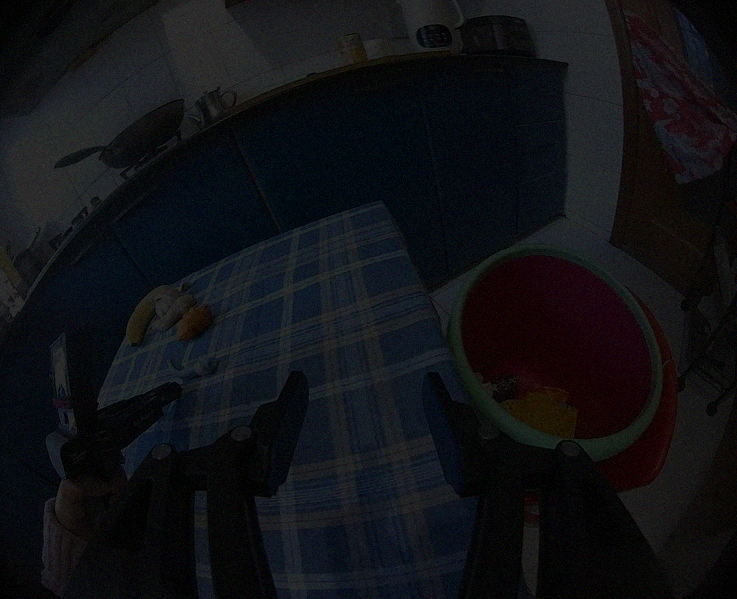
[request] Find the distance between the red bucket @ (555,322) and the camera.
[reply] roughly 13.5 in
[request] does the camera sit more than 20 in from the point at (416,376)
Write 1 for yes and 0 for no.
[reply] 0
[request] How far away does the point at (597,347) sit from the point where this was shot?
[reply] roughly 11.5 in
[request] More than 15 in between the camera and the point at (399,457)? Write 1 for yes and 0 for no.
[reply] 0
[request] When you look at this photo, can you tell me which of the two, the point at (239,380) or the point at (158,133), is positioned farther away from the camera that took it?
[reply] the point at (158,133)
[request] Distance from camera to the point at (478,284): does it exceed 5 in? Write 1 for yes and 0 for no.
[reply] 1
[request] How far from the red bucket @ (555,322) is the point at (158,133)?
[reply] roughly 40.5 in
